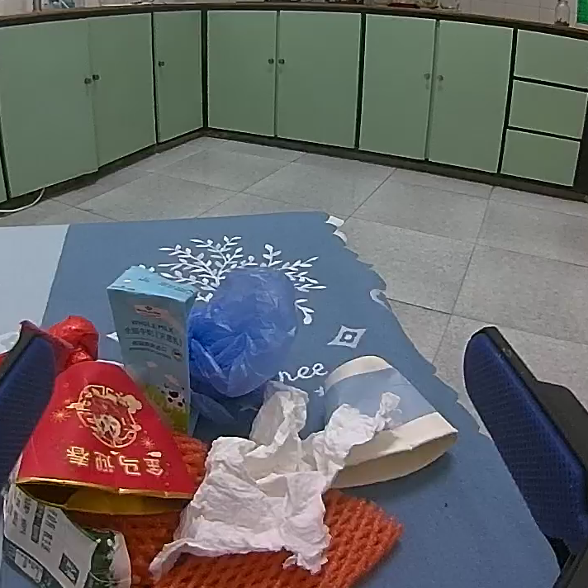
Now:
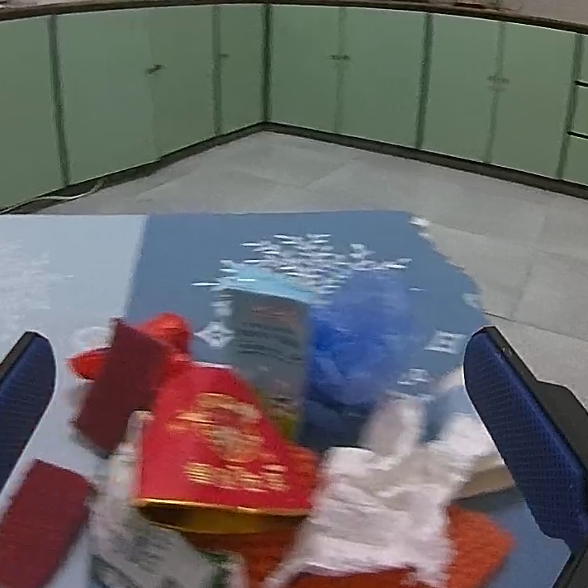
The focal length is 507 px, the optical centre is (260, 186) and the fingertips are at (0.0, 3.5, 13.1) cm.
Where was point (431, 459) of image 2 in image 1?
[314, 448]
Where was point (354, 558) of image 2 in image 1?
[230, 540]
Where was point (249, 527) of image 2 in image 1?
[132, 508]
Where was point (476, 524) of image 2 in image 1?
[362, 512]
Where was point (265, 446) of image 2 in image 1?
[145, 434]
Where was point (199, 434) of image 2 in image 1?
[81, 421]
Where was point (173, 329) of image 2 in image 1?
[77, 330]
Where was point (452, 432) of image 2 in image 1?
[333, 422]
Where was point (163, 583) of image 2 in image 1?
[59, 561]
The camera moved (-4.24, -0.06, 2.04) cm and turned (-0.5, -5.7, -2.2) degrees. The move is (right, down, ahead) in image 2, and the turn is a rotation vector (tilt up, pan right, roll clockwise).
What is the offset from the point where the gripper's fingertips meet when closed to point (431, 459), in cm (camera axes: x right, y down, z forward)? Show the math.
Match in image 1: (314, 448)
Lens distortion: too large to triangulate
Depth ≈ 22.0 cm
Right of the camera ≈ 8.7 cm
Down from the camera ≈ 13.9 cm
From the fingertips = (right, down, depth) - fingertips = (8.7, 13.9, 22.0) - (0.0, 3.5, 13.1) = (8.7, 10.4, 8.9) cm
Between the fingers? no
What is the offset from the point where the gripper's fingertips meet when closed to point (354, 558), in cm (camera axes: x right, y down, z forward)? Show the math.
Match in image 1: (230, 540)
Lens distortion: too large to triangulate
Depth ≈ 17.5 cm
Right of the camera ≈ 4.1 cm
Down from the camera ≈ 16.3 cm
From the fingertips = (right, down, depth) - fingertips = (4.1, 16.3, 17.5) - (0.0, 3.5, 13.1) = (4.1, 12.8, 4.4) cm
Between the fingers? no
